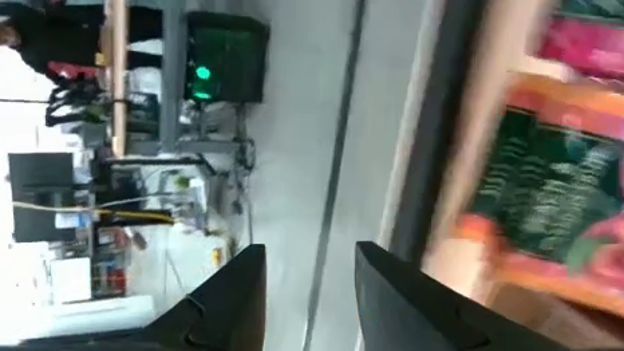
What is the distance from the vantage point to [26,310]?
3.851 meters

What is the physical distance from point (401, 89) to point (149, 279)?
4148 mm

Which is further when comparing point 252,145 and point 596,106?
point 252,145

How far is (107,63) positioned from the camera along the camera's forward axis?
248.0 cm

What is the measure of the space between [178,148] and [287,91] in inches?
36.69

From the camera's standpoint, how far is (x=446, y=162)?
0.282m

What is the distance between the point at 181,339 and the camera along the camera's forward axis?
5.9 centimetres

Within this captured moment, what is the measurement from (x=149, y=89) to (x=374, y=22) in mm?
1673

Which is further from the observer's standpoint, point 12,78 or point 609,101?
point 12,78

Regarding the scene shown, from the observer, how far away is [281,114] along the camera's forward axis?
2.409m

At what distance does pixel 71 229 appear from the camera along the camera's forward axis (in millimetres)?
2878

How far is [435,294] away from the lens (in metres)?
0.077

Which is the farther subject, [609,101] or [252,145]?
[252,145]

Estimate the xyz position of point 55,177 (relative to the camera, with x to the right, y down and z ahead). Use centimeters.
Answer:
(-172.4, 1.1, 276.2)

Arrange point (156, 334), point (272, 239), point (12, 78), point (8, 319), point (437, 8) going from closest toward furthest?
point (156, 334) → point (437, 8) → point (272, 239) → point (12, 78) → point (8, 319)

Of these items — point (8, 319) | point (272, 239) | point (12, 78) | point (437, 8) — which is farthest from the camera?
point (8, 319)

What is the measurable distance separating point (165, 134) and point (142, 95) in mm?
324

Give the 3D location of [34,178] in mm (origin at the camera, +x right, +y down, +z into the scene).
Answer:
(-1836, 20, 2700)

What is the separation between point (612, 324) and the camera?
0.506 ft

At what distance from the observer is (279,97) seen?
7.975ft

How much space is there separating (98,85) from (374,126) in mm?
1968

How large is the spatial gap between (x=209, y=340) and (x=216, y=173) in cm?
328.3

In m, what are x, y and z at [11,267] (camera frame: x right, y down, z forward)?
(-2.737, 0.833, 3.671)
